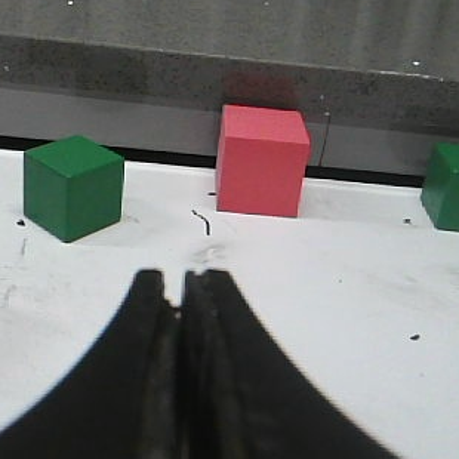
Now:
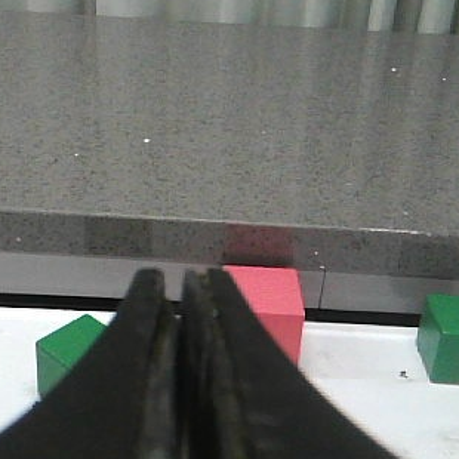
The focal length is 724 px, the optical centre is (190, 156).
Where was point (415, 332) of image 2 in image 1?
[419, 191]
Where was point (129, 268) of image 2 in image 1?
[124, 111]
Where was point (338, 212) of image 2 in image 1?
[346, 58]
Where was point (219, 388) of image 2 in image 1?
on the gripper
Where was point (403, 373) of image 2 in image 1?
[407, 221]
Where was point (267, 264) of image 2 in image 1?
[270, 106]
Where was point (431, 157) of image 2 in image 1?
[440, 31]
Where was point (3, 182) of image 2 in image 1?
out of view
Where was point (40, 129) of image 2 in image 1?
out of view
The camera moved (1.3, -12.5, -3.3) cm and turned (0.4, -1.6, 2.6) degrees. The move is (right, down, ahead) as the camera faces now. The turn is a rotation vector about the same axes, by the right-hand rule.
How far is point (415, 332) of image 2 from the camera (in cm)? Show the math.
In image 1: (419, 191)
Lens distortion: small
Without the rotation = (419, 191) rotated by (-0.4, 1.6, -2.6) degrees = (443, 185)
Parallax in y = 185 - 332 = -147 px
Pixels from centre = 185 - 156 = 29 px
Depth = (focal length · move down - pixels from centre · move ahead) / parallax = (724 · (-12.5) - 29 · (-3.3)) / (-147) = (-9050 - (-95.7)) / (-147) = -8954.3 / (-147) = 60.9 cm
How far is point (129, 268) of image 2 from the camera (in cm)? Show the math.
In image 1: (124, 111)
Lens distortion: small
Without the rotation = (124, 111) rotated by (-0.4, 1.6, -2.6) degrees = (143, 119)
Parallax in y = 119 - 268 = -149 px
Pixels from centre = 119 - 156 = -37 px
Depth = (focal length · move down - pixels from centre · move ahead) / parallax = (724 · (-12.5) - (-37) · (-3.3)) / (-149) = (-9050 - 122.1) / (-149) = -9172.1 / (-149) = 61.6 cm
